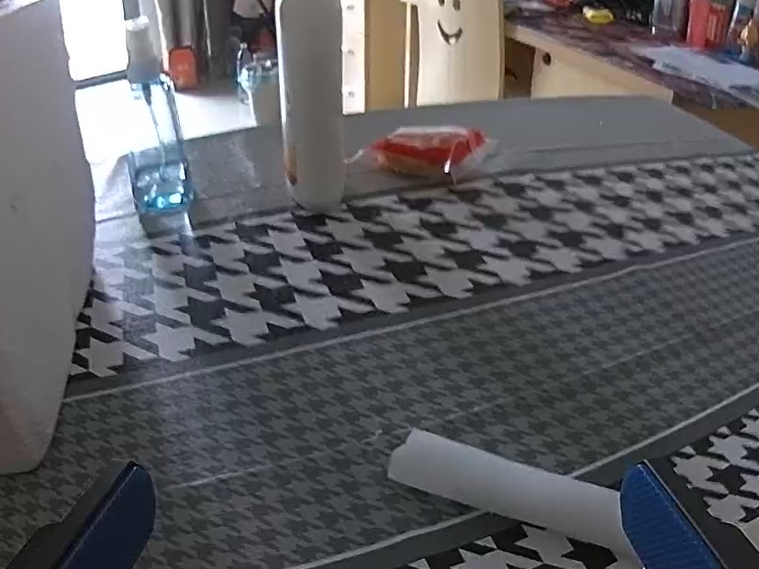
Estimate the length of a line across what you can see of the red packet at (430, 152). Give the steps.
True size ≈ 8.5 cm
Endpoints: (362, 152), (481, 152)
Size in the image = 481 - 362 = 119 px
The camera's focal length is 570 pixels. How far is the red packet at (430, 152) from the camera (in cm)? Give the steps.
Distance from the camera = focal length · true size / size in the image = 570 · 8.5 / 119 = 40.7 cm
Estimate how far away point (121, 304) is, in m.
0.274
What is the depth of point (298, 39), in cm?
29.1
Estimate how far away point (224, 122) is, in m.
2.529
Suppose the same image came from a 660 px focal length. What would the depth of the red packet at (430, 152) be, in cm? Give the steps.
Distance from the camera = focal length · true size / size in the image = 660 · 8.5 / 119 = 47.1 cm
